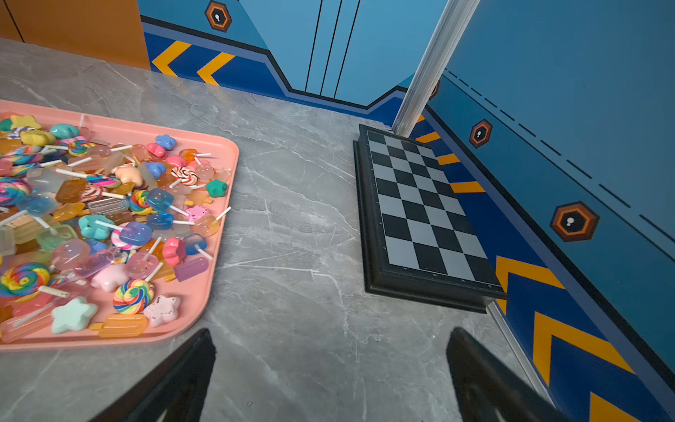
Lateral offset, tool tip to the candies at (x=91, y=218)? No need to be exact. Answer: left by 21 cm
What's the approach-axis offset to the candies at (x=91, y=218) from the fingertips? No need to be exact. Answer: 11 cm
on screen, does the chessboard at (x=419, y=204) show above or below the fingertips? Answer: above
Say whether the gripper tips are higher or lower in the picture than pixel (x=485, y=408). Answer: higher
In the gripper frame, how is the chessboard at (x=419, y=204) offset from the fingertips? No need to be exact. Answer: right by 13 cm, down by 6 cm, forward by 24 cm
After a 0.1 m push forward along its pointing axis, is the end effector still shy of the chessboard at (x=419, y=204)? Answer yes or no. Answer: yes
